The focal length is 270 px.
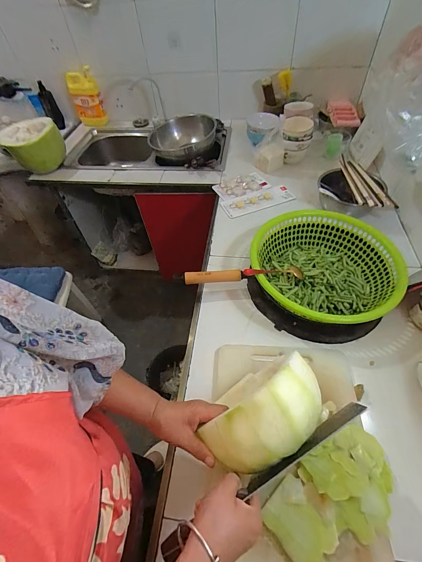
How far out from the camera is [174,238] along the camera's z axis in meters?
1.400

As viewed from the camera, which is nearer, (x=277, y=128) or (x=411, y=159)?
(x=411, y=159)

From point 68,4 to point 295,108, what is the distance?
3.149ft

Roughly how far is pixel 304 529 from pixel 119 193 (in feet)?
4.311

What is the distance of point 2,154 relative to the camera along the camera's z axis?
124.8 cm

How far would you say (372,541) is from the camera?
413mm

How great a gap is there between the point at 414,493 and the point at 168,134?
144.5 centimetres

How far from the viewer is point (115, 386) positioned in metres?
0.408

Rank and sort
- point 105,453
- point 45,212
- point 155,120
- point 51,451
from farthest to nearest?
point 45,212 → point 155,120 → point 105,453 → point 51,451

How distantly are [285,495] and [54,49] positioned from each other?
1.756 metres

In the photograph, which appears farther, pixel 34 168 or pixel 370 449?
pixel 34 168

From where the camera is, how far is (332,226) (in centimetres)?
77.1

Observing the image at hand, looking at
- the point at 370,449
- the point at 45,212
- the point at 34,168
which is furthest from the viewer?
the point at 45,212

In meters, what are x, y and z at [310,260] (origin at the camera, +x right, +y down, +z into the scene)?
(0.271, -0.057, 0.735)

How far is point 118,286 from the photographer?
69.97 inches

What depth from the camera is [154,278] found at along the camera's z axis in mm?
1708

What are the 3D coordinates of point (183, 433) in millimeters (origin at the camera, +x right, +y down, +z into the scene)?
(-41, 222, 391)

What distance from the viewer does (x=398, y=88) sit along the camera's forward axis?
55.2 cm

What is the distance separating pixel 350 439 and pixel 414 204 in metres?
0.779

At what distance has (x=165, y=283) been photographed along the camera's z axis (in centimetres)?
170.8

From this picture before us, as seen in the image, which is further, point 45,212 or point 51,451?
point 45,212

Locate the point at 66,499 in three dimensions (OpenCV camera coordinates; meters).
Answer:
(-0.126, 0.192, 0.236)

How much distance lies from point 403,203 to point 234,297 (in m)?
0.695
